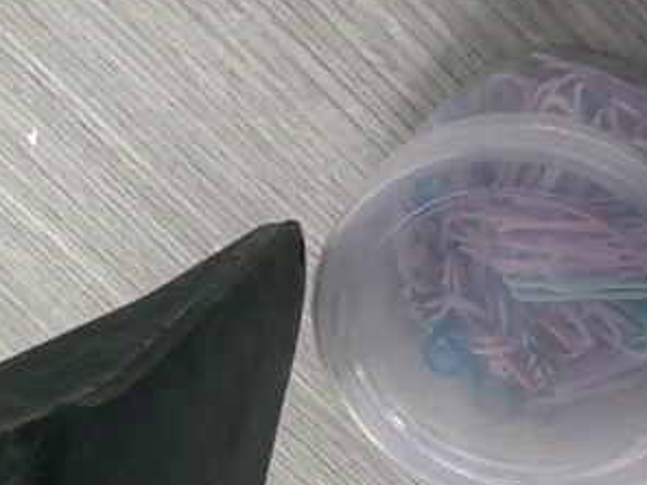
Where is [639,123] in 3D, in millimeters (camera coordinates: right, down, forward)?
(51, -19, 146)

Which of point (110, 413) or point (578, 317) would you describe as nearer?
point (110, 413)

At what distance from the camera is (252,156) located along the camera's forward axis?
19.6 centimetres

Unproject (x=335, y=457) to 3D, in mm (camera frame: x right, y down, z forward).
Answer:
(4, 48, 223)

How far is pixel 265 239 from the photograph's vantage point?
0.474 ft

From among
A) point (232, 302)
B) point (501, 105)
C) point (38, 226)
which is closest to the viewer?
point (232, 302)

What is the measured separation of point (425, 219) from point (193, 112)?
7.7 cm

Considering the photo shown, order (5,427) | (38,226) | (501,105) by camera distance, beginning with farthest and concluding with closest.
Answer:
1. (38,226)
2. (501,105)
3. (5,427)

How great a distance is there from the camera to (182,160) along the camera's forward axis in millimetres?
202

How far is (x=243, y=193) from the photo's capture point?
20.1cm

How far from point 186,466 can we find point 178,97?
101 mm

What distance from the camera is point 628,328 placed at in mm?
129

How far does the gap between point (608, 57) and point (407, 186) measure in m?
0.054

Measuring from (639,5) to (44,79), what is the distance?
0.120m

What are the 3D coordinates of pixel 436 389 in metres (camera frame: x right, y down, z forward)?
(0.017, 0.022, 0.143)

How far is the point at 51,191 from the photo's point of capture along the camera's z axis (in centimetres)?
21.7

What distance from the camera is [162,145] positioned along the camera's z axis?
202 mm

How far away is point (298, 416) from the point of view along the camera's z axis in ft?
0.727

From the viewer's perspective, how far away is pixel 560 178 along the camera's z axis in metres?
0.125

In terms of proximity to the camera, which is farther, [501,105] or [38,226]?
[38,226]

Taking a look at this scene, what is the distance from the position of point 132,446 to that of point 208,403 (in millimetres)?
21

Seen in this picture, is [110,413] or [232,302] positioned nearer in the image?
[110,413]

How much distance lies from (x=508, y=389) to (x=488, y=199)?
2.9 centimetres
